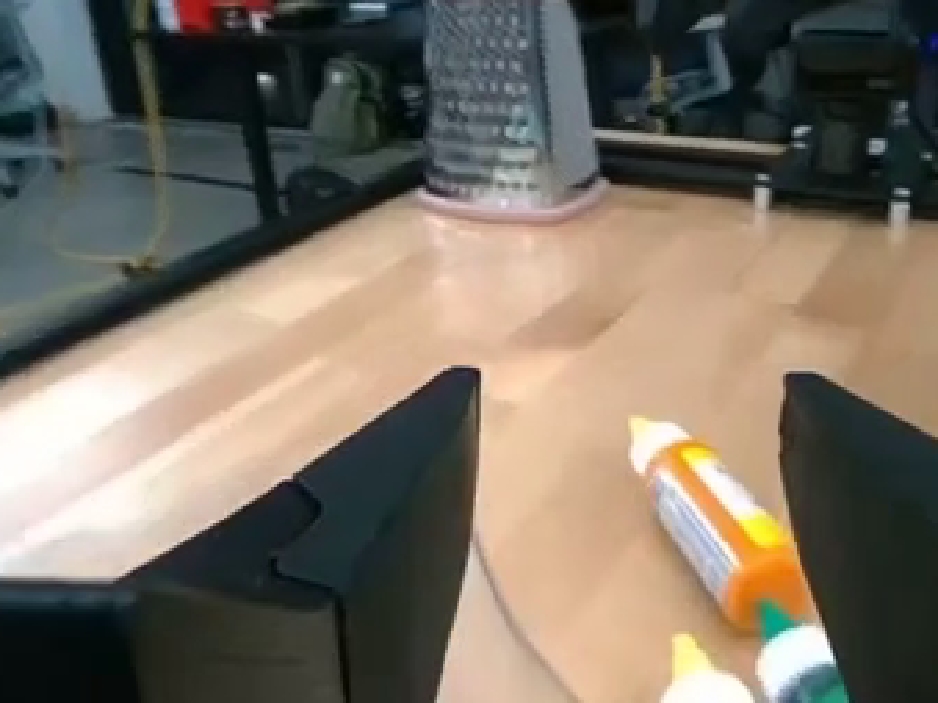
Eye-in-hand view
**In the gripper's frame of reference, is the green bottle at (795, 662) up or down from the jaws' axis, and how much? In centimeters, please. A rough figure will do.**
It's 15 cm down.

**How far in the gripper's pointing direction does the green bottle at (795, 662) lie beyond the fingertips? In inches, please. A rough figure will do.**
About 4 in, forward only.

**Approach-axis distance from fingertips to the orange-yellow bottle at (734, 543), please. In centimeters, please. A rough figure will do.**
That'd be 16 cm.

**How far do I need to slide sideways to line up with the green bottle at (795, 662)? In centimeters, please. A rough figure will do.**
6 cm to the right, roughly.

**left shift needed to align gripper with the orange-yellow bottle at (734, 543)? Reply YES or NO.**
NO

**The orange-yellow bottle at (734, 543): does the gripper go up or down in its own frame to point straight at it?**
You'd move down.

